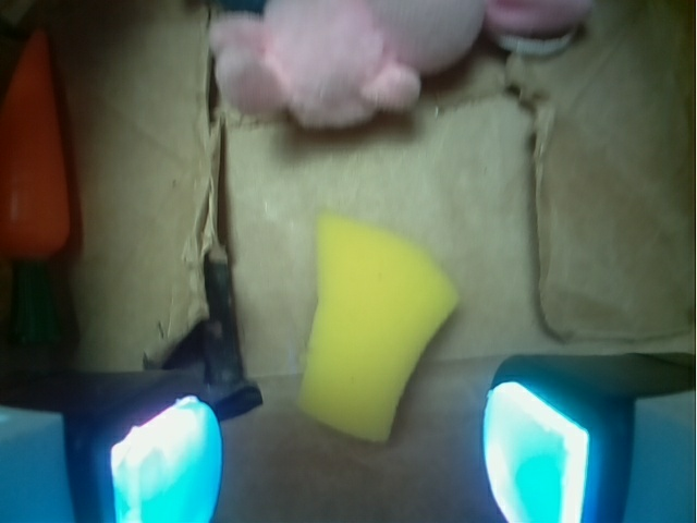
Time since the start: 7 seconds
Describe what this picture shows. A gripper with two brightly lit fingers is over a yellow sponge-like piece on brown cardboard, with a pink plush toy, an orange toy carrot and a dark object around it.
How far away does the spot at (338,55) sit from the point where this was shot? 3.6 inches
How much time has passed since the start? 7 seconds have passed since the start.
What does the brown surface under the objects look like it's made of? Cardboard
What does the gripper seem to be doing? Reaching to pick something up
The spot at (374,327): less than 2 inches from camera? Yes or no? no
I need the actual distance from the spot at (338,55) to the spot at (374,327), not the on-screen one. 2.9 inches
